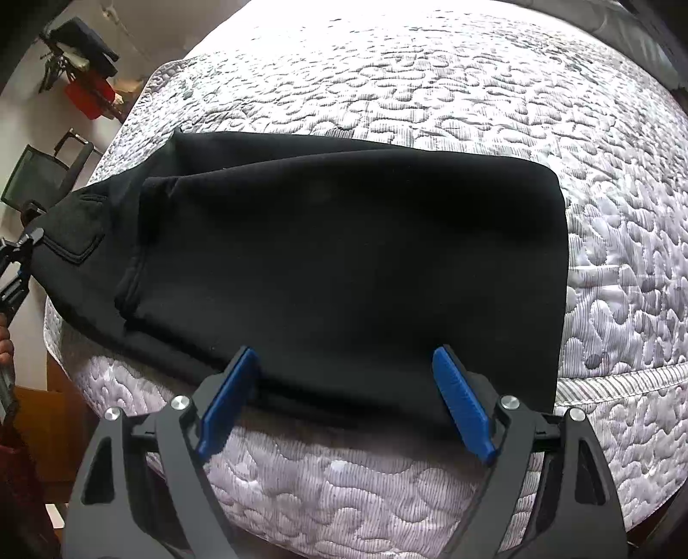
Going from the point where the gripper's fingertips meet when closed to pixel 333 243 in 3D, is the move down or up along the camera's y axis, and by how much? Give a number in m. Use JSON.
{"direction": "up", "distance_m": 0.057}

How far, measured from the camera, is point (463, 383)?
0.083 m

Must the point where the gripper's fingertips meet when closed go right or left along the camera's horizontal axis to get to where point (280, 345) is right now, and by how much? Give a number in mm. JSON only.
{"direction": "left", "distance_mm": 35}

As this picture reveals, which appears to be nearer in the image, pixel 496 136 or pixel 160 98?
pixel 496 136

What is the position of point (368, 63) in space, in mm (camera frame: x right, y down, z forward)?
(24, -229, 205)

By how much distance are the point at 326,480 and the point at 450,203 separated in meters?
0.160

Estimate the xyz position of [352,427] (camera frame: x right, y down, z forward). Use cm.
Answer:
(0.4, 7.4, 12.0)

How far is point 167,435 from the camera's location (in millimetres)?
52

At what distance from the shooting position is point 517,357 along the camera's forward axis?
0.104m

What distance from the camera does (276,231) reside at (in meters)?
0.143

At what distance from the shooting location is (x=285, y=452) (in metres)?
0.123

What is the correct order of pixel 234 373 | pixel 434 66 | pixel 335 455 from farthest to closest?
pixel 434 66 → pixel 335 455 → pixel 234 373

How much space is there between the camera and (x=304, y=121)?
19.8 cm

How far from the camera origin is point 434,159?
118 mm

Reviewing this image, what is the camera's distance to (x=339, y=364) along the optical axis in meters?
0.125

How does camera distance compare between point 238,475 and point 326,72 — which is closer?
point 238,475

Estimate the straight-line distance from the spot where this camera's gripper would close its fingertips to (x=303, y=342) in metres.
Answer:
0.023

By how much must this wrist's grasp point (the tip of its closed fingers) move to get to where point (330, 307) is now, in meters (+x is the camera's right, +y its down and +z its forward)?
(-0.009, -0.024, 0.002)

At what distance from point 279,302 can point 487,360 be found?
0.110 m

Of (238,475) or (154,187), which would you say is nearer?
(238,475)

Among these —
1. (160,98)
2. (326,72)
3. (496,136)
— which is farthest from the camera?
(160,98)

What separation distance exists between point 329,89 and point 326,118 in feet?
0.168

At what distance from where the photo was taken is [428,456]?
10.8cm

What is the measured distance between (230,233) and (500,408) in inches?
6.39

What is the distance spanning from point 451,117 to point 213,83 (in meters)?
0.367

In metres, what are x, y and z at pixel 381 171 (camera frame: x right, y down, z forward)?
(0.019, -0.057, 0.126)

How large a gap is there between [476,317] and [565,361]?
0.071 m
